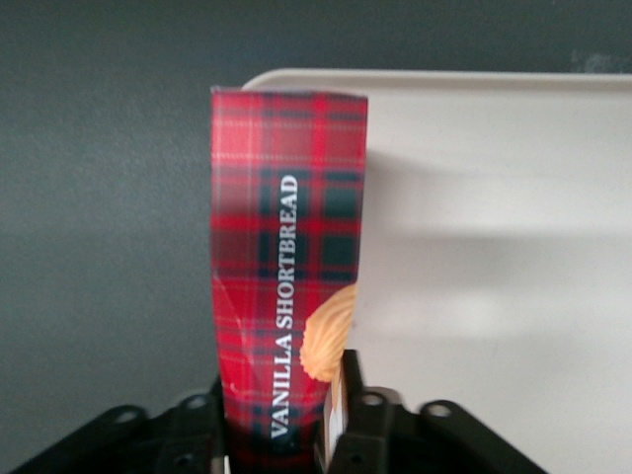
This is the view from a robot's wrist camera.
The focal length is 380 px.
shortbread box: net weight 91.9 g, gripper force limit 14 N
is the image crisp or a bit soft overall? a bit soft and grainy
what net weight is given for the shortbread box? The shortbread box's net weight is given as 91.9 g.
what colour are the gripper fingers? black
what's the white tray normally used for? holding or carrying items
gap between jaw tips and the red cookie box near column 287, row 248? About 3.1 inches.
